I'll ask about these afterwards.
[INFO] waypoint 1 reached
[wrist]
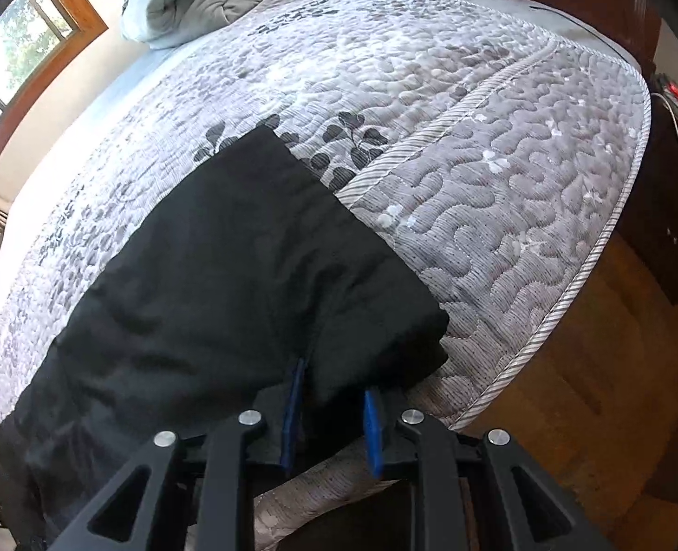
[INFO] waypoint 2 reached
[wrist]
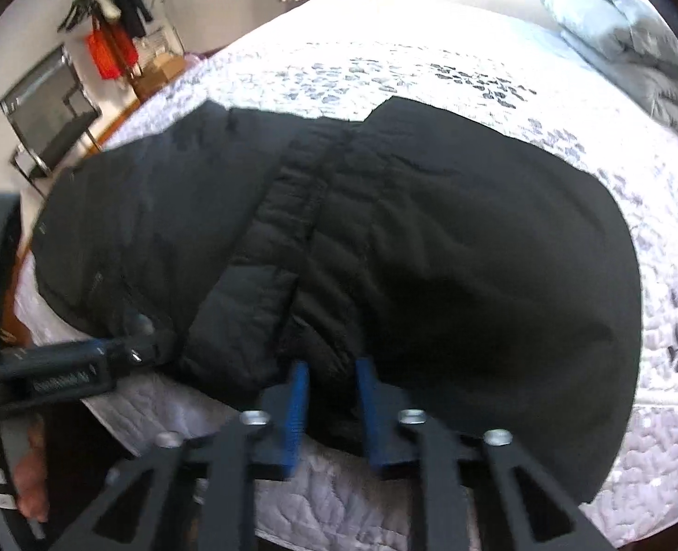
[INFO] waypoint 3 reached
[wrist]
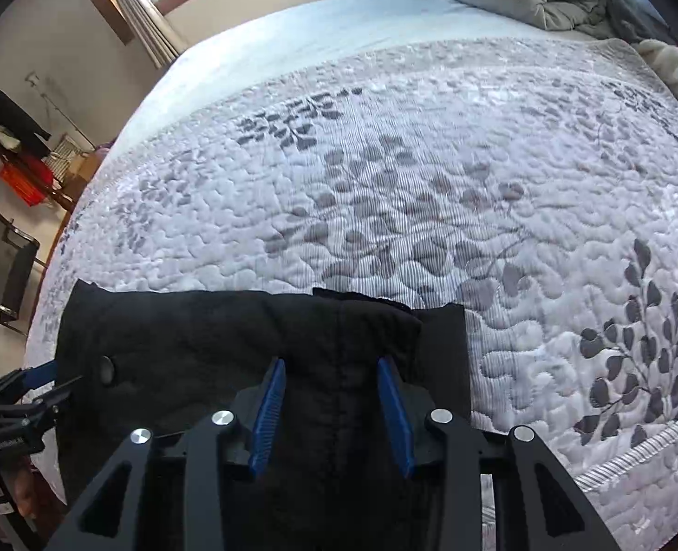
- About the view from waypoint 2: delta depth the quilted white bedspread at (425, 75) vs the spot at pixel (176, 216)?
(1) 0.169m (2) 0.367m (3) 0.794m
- 1
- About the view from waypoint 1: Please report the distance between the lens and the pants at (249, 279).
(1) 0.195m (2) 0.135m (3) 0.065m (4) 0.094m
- 2
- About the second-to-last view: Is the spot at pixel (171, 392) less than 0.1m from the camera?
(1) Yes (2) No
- 2
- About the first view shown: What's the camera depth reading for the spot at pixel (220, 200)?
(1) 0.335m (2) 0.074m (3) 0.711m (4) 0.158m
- 4
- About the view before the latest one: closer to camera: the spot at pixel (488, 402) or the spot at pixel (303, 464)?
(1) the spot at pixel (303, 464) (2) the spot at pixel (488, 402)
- 2
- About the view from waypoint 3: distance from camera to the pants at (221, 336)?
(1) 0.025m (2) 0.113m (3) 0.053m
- 2
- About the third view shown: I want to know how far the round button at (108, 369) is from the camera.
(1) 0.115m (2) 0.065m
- 1
